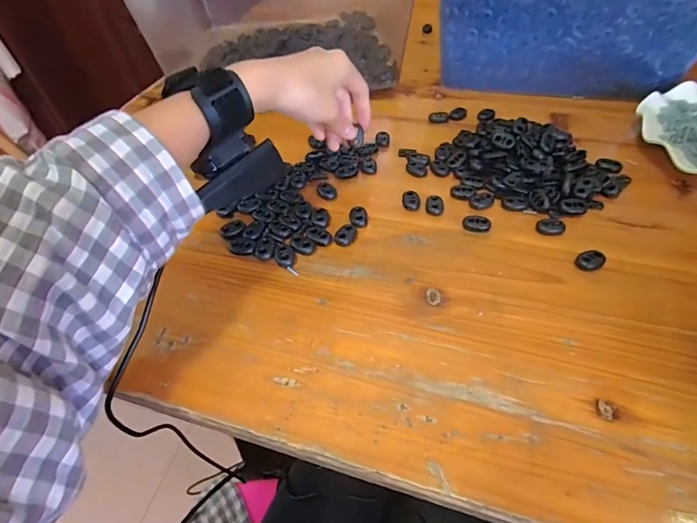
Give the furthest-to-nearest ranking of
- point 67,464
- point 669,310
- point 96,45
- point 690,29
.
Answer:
point 96,45 > point 690,29 > point 669,310 > point 67,464

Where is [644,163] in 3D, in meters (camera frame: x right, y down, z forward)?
(0.278, -0.092, 0.379)

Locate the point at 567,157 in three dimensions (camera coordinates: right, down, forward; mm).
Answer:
(193, -91, 356)

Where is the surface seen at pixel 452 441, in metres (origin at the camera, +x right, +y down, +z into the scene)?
(0.057, 0.098, 0.220)

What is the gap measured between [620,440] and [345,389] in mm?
151

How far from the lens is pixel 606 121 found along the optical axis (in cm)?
42.3

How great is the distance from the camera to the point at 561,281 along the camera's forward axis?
28.9 centimetres

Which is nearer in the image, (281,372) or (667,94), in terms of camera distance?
(281,372)

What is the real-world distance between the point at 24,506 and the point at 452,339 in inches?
8.82

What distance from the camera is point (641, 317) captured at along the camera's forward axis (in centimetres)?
26.7

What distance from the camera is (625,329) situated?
0.860 feet

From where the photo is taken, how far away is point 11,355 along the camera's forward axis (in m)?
0.175

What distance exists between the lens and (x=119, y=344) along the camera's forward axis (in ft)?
0.696

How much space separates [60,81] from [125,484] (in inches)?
46.18

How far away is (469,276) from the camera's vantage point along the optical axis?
29.7 cm

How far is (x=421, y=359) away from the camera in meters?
0.254

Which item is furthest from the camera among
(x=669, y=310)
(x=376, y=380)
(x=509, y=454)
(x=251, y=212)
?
(x=251, y=212)

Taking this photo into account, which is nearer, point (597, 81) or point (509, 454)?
point (509, 454)

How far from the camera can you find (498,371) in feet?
0.807

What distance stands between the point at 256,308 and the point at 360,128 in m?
0.193

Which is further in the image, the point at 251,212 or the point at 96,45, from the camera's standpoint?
the point at 96,45

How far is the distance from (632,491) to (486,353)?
0.311ft

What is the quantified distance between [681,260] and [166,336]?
376 mm
